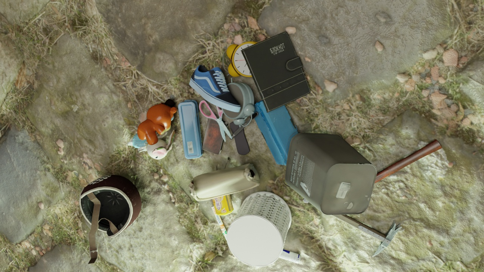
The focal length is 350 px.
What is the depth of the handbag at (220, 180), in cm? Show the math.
Edge pixels: (190, 191), (258, 173)
Physical size parallel to the image plane ≈ 23.3 cm
Size in pixels = sqrt((258 - 190)^2 + (191 - 173)^2) = 70 px
Depth = focal length * physical size / size in pixels = 350 * 23.3 / 70 = 116.5 cm
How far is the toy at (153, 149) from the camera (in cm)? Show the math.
Edge pixels: (127, 144), (175, 132)
Physical size parallel to the image plane ≈ 18.1 cm
Size in pixels = sqrt((175 - 127)^2 + (144 - 132)^2) = 49 px
Depth = focal length * physical size / size in pixels = 350 * 18.1 / 49 = 129.3 cm
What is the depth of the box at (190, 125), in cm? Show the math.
Edge pixels: (186, 100), (193, 158)
Physical size parallel to the image plane ≈ 21.2 cm
Size in pixels = sqrt((193 - 186)^2 + (158 - 100)^2) = 58 px
Depth = focal length * physical size / size in pixels = 350 * 21.2 / 58 = 127.9 cm
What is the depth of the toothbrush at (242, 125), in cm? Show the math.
Edge pixels: (231, 135), (258, 113)
Physical size parallel to the image plane ≈ 11.5 cm
Size in pixels = sqrt((258 - 231)^2 + (135 - 113)^2) = 35 px
Depth = focal length * physical size / size in pixels = 350 * 11.5 / 35 = 115.0 cm
